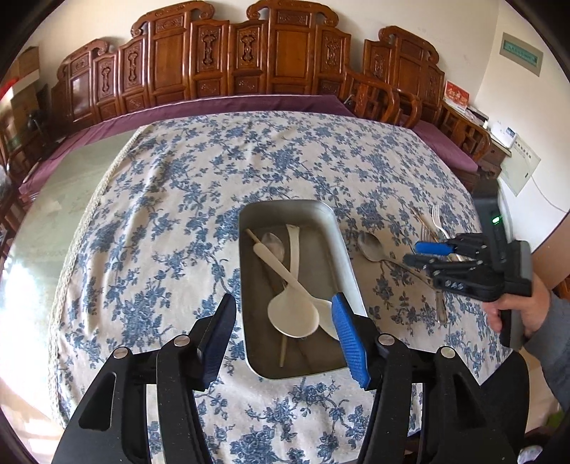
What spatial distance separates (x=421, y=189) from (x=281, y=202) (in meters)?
0.368

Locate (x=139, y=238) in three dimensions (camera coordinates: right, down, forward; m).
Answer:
(-0.229, -0.007, 0.291)

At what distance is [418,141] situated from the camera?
0.623 m

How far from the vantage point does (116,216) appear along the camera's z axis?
1.016 ft

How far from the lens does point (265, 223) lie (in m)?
0.305

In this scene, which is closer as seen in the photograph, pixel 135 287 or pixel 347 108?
pixel 135 287

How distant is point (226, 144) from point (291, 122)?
0.214m

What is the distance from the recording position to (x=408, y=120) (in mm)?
735

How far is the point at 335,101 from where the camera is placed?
1.027 meters

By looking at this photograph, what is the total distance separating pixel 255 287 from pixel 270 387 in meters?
0.121

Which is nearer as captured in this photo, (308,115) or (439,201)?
(439,201)

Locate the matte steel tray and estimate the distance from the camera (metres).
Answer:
(324, 250), 0.306 metres

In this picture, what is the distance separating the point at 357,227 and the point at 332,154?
0.721ft

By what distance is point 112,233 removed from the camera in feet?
0.943

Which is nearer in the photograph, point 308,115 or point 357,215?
point 357,215

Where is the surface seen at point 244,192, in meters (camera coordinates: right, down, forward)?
(-0.069, -0.086, 0.363)

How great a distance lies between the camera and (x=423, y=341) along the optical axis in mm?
234

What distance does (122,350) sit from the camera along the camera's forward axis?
0.209 ft
